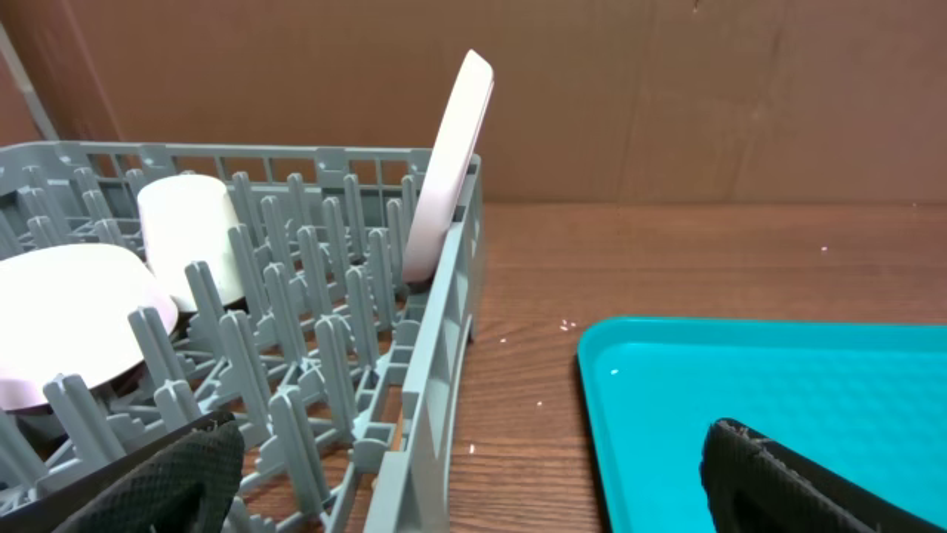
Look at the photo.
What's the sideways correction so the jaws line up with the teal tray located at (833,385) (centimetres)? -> 25.3 centimetres right.
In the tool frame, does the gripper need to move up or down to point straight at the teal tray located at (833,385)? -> Down.
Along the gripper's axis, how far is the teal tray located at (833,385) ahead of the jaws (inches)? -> 7.7 inches.
